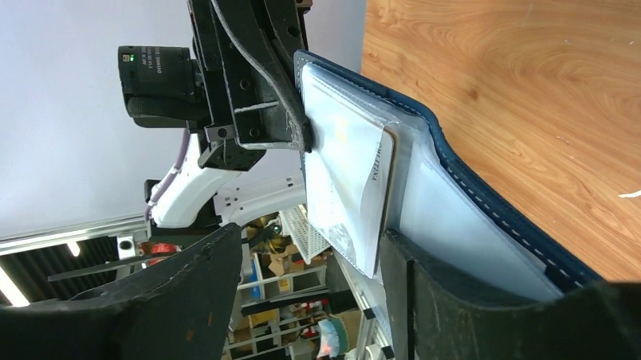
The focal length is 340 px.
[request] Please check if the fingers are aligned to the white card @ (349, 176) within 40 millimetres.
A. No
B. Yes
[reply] B
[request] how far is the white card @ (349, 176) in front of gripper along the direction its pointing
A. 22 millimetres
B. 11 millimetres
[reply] B
